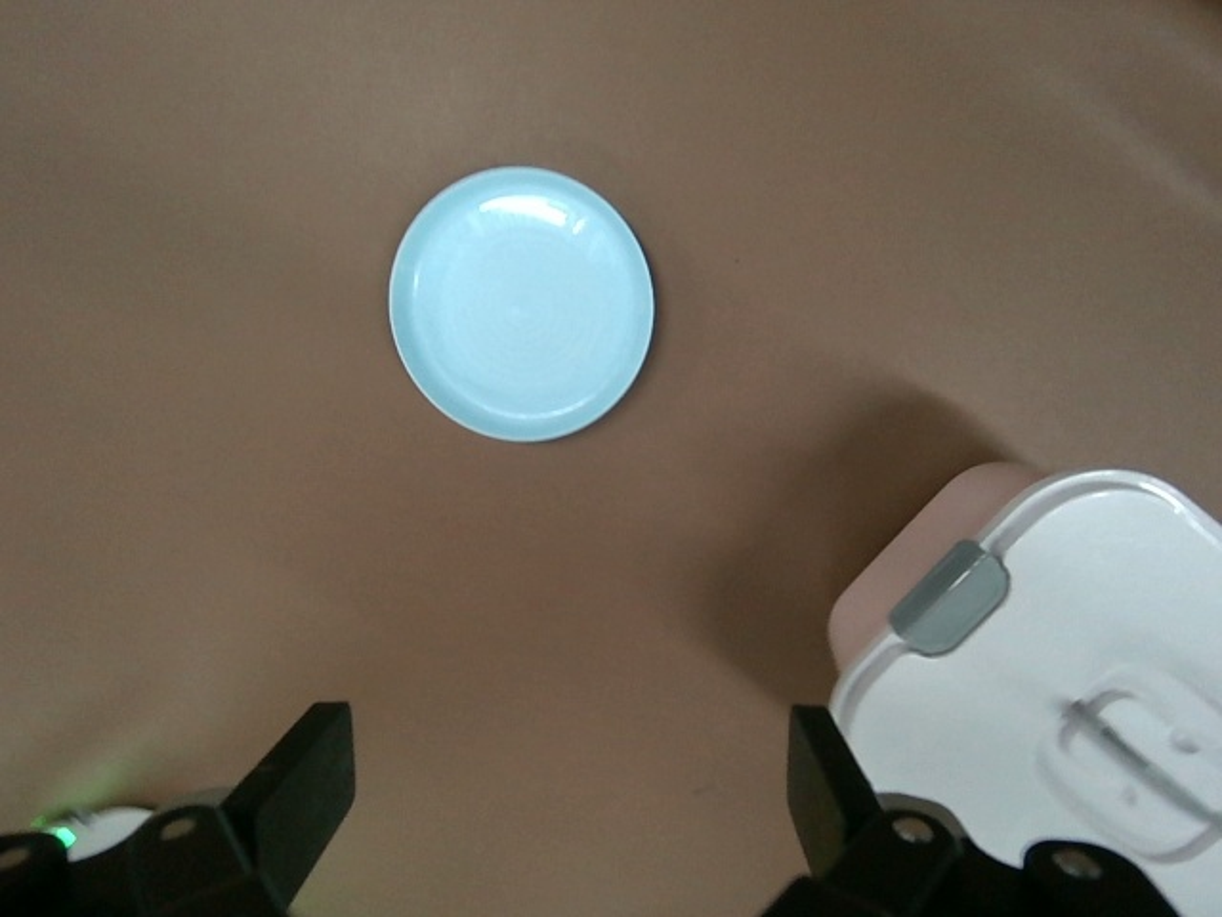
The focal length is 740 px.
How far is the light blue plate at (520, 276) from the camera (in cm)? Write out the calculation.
Physical size ≈ 18.6 cm
Edges: (521, 169), (521, 440)
Apparent size = 440 - 169 = 271 px
Distance = focal length × physical size / apparent size = 740 × 18.6 / 271 = 50.8 cm
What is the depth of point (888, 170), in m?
0.493
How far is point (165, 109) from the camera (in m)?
0.515
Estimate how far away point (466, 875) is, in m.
0.647
